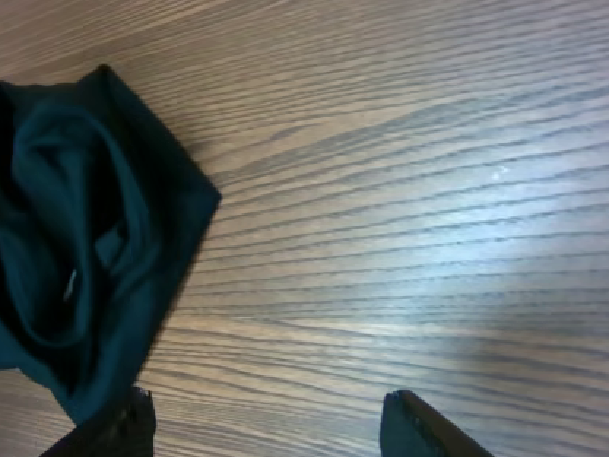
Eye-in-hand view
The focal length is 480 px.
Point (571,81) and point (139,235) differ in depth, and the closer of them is point (571,81).
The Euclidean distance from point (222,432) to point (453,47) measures 0.271 m.
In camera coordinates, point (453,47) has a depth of 0.266 m.
